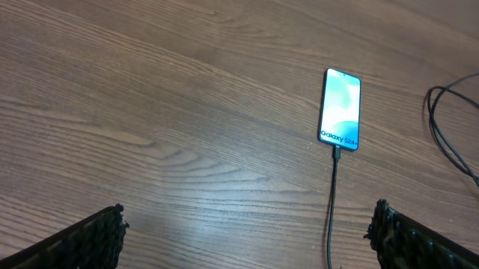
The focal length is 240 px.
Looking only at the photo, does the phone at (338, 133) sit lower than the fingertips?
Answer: no
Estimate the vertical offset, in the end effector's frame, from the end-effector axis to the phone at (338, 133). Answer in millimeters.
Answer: 113 millimeters down
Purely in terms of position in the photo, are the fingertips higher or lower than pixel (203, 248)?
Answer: higher
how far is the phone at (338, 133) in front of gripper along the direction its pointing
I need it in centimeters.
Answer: 31 centimeters
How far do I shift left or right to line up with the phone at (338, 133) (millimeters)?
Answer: 173 millimeters to the right
